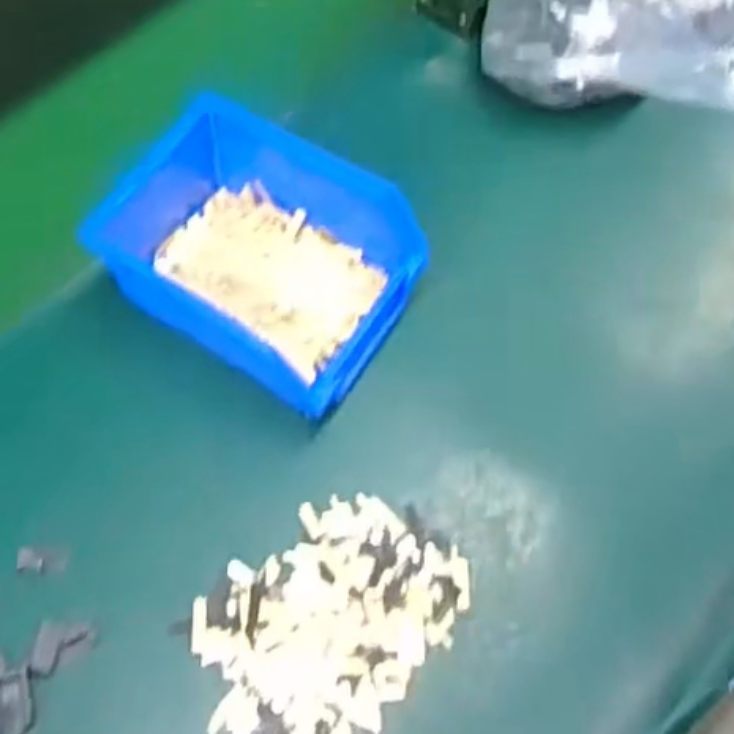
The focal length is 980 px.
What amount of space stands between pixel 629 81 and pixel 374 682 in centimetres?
34.5

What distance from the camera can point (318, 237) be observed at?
526mm

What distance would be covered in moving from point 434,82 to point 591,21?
0.098 meters

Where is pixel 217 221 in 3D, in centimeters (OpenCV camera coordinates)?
(-8.4, -8.1, 53.1)

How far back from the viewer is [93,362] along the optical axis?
1.592 ft

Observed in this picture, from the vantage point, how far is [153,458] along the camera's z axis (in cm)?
47.6

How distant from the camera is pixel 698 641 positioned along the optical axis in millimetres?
456

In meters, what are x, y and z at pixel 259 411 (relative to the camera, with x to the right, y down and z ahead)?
(-0.054, 0.020, 0.488)

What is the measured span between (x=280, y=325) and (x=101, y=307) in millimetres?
93

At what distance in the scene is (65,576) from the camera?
0.453m

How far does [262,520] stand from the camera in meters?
0.472

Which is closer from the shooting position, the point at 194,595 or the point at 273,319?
the point at 194,595

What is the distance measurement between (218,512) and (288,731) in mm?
97

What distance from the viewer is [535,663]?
0.455 m

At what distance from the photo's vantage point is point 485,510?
1.587 ft

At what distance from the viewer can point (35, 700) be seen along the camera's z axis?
1.424 feet

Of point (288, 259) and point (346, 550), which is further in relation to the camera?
point (288, 259)

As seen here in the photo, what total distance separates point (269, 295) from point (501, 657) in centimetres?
20.0

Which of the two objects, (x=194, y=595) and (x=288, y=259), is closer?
(x=194, y=595)

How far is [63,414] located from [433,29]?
324 millimetres

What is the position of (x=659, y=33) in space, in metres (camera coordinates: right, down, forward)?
(0.164, -0.189, 0.549)
